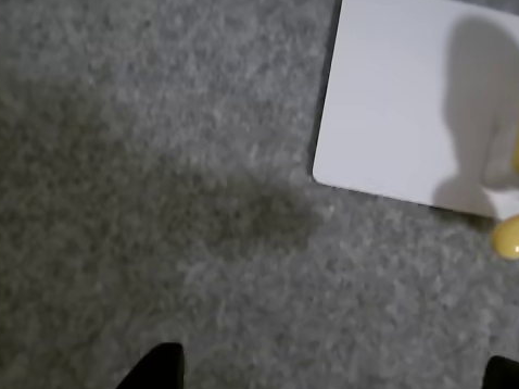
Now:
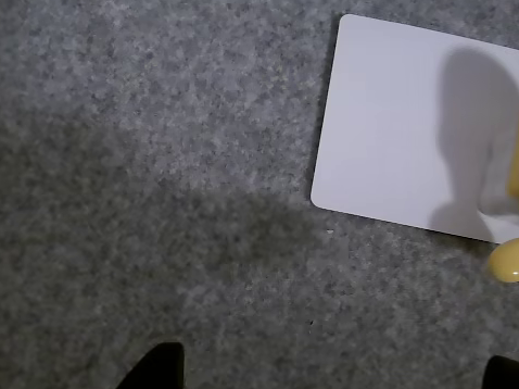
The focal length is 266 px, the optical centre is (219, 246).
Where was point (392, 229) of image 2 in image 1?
[394, 205]
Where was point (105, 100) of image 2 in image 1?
[102, 71]
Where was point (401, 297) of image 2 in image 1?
[402, 273]
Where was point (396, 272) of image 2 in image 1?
[398, 248]
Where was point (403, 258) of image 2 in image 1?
[405, 234]
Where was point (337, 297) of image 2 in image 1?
[338, 273]
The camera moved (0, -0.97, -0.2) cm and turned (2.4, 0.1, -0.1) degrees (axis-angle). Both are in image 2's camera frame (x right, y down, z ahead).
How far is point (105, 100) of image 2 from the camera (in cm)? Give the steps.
Match in image 1: (102, 71)
Lens distortion: small
Corrected for the turn = (102, 71) rotated by (-2.4, -0.1, 0.1) degrees = (105, 86)
Parallax in y = 86 − 100 = -14 px
Pixels from centre = 86 − 246 = -160 px
Depth = (focal length × move down − pixels from centre × move ahead) ÷ parallax = (266 × (-0.97) − (-160) × (-0.2)) ÷ (-14) = (-258.02 − 32) ÷ (-14) = -290.02 ÷ (-14) = 20.7 cm
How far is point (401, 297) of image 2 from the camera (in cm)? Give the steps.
Match in image 1: (402, 273)
Lens distortion: small
Corrected for the turn = (402, 273) rotated by (-2.4, -0.1, 0.1) degrees = (402, 285)
Parallax in y = 285 − 297 = -12 px
Pixels from centre = 285 − 246 = 39 px
Depth = (focal length × move down − pixels from centre × move ahead) ÷ parallax = (266 × (-0.97) − 39 × (-0.2)) ÷ (-12) = (-258.02 − (-7.8)) ÷ (-12) = -250.22 ÷ (-12) = 20.9 cm
